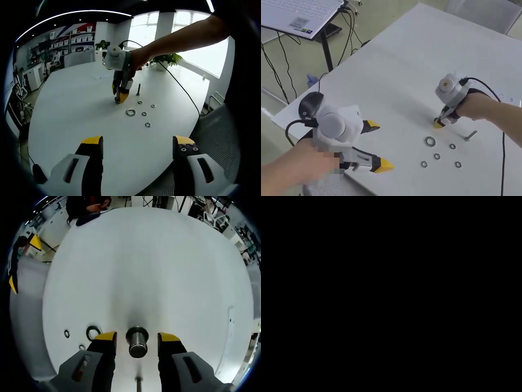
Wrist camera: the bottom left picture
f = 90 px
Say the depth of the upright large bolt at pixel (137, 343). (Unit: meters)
I'd say 0.076 meters.
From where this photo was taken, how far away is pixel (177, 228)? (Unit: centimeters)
Pixel (177, 228) sits about 18.9 centimeters away.
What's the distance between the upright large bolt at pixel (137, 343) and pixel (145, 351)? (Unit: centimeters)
Close to 1.1 centimeters.
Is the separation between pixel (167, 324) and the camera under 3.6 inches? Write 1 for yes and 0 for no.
0
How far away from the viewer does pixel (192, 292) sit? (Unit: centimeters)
Estimated at 15.0 centimeters.
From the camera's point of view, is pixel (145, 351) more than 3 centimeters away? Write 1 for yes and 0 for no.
1
